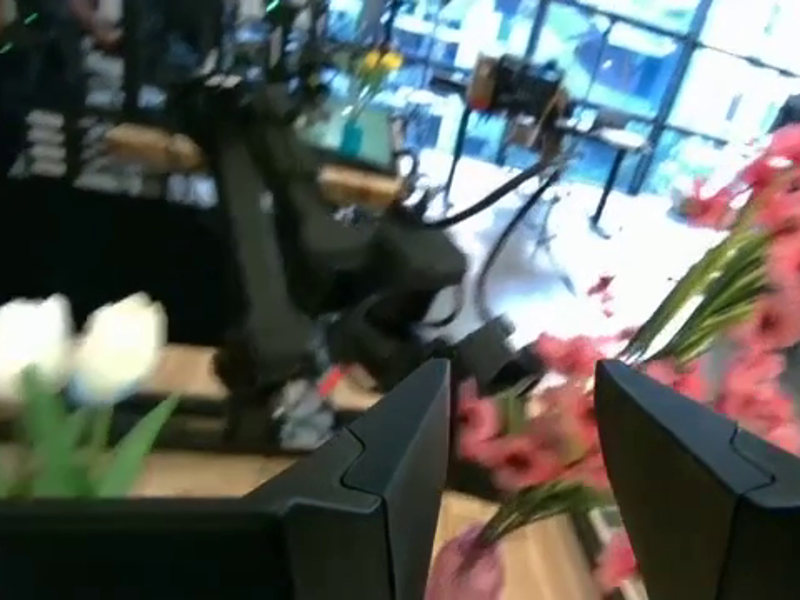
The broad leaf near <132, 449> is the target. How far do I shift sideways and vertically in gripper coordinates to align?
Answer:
To line the gripper up with the broad leaf near <132, 449> in its own frame, it should move 18.6 cm left and 11.1 cm down.
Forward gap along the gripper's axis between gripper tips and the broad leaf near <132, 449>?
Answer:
About 12.7 cm.
